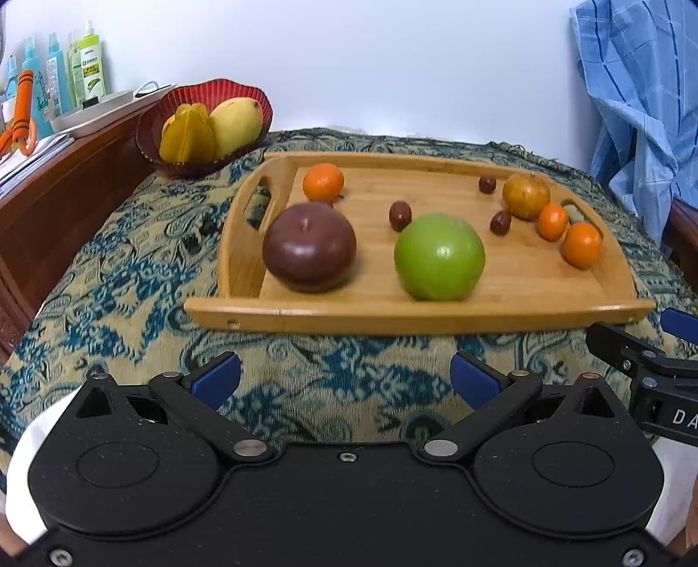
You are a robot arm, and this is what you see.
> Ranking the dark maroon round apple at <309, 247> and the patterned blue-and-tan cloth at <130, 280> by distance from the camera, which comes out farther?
That would be the patterned blue-and-tan cloth.
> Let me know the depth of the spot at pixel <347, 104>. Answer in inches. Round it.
Roughly 24 inches from the viewpoint.
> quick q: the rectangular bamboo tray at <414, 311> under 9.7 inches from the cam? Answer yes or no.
Yes
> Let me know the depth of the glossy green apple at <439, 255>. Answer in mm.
Maybe 188 millimetres.
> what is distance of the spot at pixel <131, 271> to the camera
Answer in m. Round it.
0.26 metres from the camera.
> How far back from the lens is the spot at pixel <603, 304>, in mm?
It's roughly 195 millimetres from the lens.
